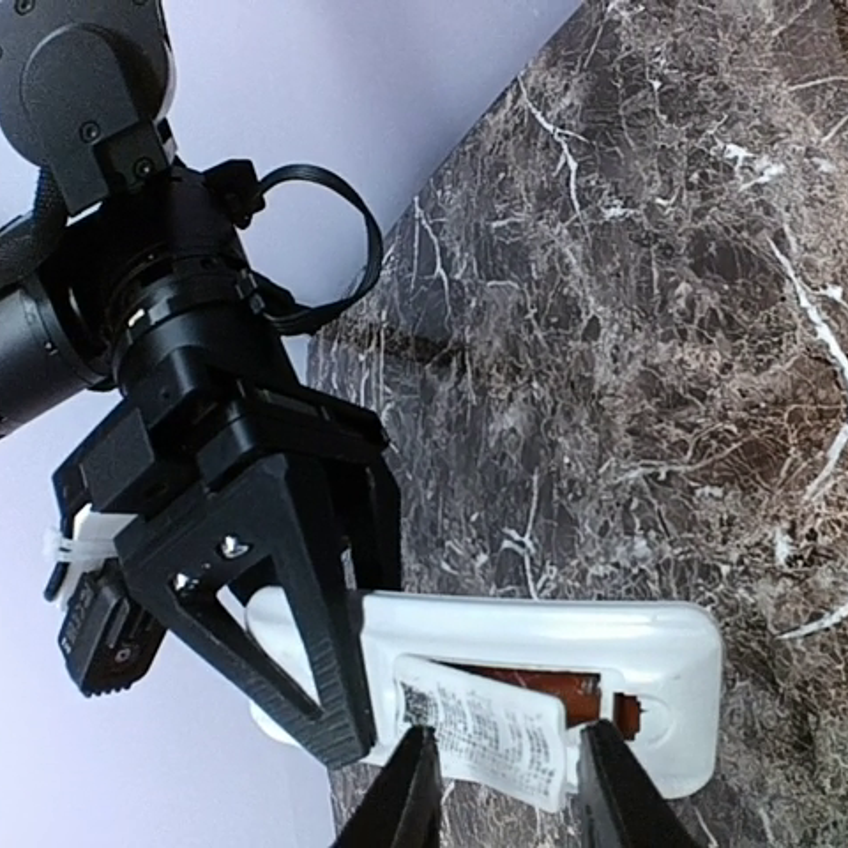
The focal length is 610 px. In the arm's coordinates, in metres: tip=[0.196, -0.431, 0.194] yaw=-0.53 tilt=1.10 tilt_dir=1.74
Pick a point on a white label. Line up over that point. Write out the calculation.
White label: pixel (500, 732)
Where the gripper would land: (671, 712)
Gap right in the image: about -0.026 m
Gap up in the image: about -0.004 m
Image right, in the arm's axes = (cos(yaw), sin(yaw)) = (cos(-0.53), sin(-0.53)) = (0.863, -0.506)
Image up, in the arm's axes = (-sin(yaw), cos(yaw)) = (0.506, 0.863)
Move = gap right * image right + gap up * image up = -0.026 * (0.863, -0.506) + (-0.004) * (0.506, 0.863) = (-0.024, 0.010) m
New position = tip + move = (0.196, -0.431) + (-0.024, 0.010) = (0.172, -0.421) m
Length of the move = sqrt((-0.024)^2 + 0.010^2) = 0.026 m
Lined up already (within 0.02 m)? 0.026 >= 0.02, so no
